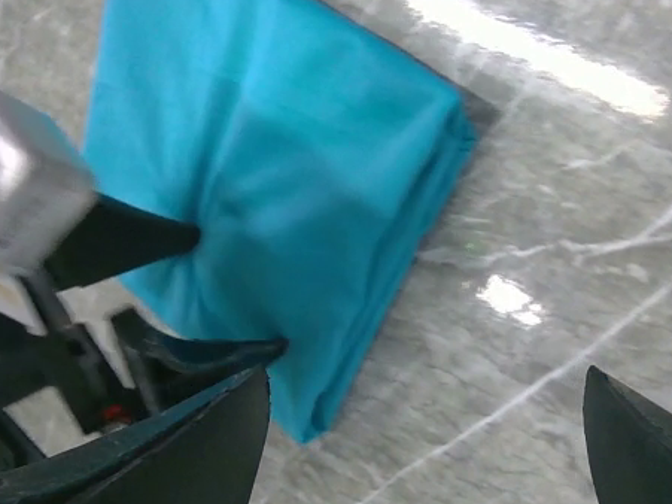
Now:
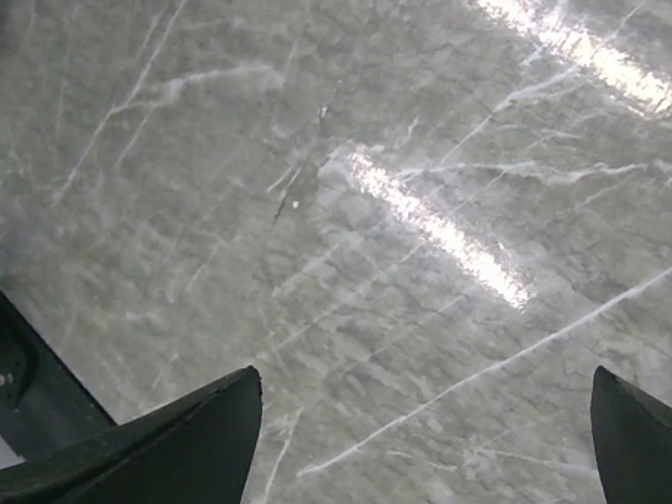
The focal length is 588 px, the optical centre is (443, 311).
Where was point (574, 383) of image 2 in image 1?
[513, 466]
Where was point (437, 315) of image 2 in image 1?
[377, 402]
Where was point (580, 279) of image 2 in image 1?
[506, 362]
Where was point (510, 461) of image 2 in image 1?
out of view
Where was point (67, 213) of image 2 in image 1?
hidden
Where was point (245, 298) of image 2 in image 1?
hidden
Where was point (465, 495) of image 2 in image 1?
out of view
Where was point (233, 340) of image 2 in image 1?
hidden
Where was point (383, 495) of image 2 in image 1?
out of view
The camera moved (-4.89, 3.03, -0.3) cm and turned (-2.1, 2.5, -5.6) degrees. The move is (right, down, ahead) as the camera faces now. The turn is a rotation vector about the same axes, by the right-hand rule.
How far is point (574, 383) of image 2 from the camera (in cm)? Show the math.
Same point in image 1: (513, 466)
Lens distortion: small
Without the rotation = (513, 466) rotated by (2.1, -2.5, 5.6) degrees = (472, 447)
Disparity in x = 472 − 574 = -102 px
Pixels from centre = 472 − 443 = 29 px
Depth = (focal length × move right − pixels from centre × move ahead) / disparity = (588 × (-4.89) − 29 × (-0.3)) / (-102) = (-2875.32 − (-8.7)) / (-102) = -2866.62 / (-102) = 28.1 cm
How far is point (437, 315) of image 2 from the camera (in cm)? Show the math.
Same point in image 1: (377, 402)
Lens distortion: small
Without the rotation = (377, 402) rotated by (2.1, -2.5, 5.6) degrees = (344, 372)
Disparity in x = 344 − 437 = -93 px
Pixels from centre = 344 − 443 = -99 px
Depth = (focal length × move right − pixels from centre × move ahead) / disparity = (588 × (-4.89) − (-99) × (-0.3)) / (-93) = (-2875.32 − 29.7) / (-93) = -2905.02 / (-93) = 31.2 cm
